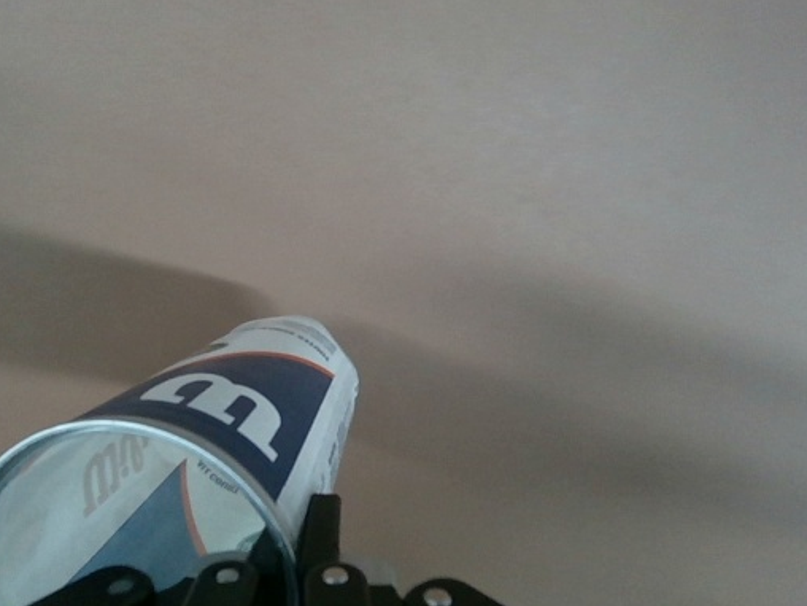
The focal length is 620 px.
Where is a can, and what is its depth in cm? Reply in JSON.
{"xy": [208, 457], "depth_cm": 13.1}
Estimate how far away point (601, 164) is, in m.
0.387
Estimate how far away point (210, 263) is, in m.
0.362
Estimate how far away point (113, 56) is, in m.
0.319
